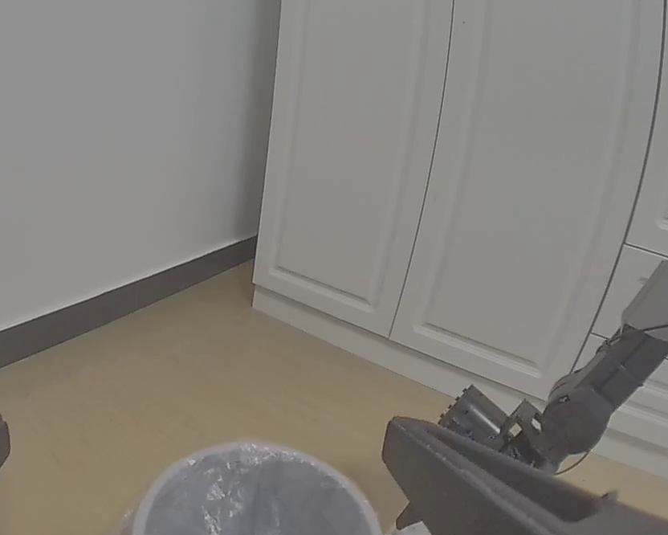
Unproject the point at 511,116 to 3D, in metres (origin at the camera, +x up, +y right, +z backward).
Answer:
(0.274, 0.351, -0.778)

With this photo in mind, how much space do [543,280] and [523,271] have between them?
0.044 meters

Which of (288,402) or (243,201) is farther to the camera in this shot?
(243,201)

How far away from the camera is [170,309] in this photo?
1.087 meters

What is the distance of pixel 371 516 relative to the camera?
0.395 m

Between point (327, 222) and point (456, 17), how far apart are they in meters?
0.524

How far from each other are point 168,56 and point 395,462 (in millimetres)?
996

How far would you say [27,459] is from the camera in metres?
0.537

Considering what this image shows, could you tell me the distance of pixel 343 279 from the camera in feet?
3.384

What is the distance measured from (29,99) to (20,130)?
2.43 inches

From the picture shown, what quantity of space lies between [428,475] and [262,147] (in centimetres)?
134.0

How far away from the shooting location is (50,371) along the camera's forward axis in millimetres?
734

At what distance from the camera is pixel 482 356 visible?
0.931 meters

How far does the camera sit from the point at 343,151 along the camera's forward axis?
0.935 m

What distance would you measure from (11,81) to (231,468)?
70.5 cm

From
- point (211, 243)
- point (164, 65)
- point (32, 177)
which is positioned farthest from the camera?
point (211, 243)

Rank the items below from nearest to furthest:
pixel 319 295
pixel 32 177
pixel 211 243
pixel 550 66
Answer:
pixel 32 177 < pixel 550 66 < pixel 319 295 < pixel 211 243

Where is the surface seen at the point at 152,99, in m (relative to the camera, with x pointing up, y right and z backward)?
(0.390, -0.402, -0.841)

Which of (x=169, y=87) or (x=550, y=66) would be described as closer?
(x=550, y=66)

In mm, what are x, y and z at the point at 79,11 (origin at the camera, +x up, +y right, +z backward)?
(492, -455, -592)

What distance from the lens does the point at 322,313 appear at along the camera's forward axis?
43.06 inches

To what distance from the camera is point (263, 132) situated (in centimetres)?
131.5

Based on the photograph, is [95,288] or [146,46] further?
[95,288]
